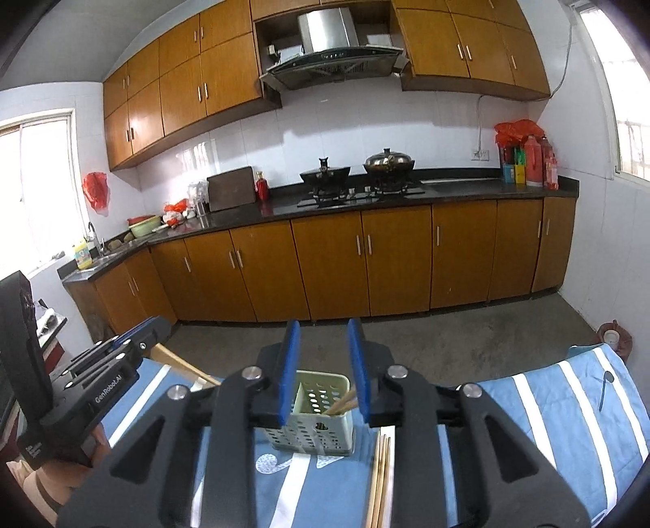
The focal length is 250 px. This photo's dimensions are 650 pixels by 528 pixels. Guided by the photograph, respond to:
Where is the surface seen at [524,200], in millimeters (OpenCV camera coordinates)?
(1175, -380, 1074)

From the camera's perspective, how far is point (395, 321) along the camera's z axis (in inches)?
59.82

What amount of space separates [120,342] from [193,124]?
1779mm

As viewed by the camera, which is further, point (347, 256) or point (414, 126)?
point (414, 126)

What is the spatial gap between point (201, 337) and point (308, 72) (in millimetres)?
1962

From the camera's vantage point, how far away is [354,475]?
258mm

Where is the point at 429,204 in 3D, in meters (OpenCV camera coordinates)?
(0.551, -0.315, 1.191)

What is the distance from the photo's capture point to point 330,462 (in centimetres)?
28.6

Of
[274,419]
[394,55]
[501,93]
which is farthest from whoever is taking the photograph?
[501,93]

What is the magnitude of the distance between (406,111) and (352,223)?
1.00 meters

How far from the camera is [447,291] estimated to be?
1394 millimetres

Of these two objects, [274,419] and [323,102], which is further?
[323,102]

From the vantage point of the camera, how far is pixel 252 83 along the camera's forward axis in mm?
1188

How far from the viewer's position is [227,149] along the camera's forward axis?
1.74m

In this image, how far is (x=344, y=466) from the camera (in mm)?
275

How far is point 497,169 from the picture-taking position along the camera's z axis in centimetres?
148.8

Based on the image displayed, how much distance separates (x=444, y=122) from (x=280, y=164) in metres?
1.28

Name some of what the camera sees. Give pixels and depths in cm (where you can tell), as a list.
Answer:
- cloth (549, 410)
- perforated holder (313, 431): 25.9 cm
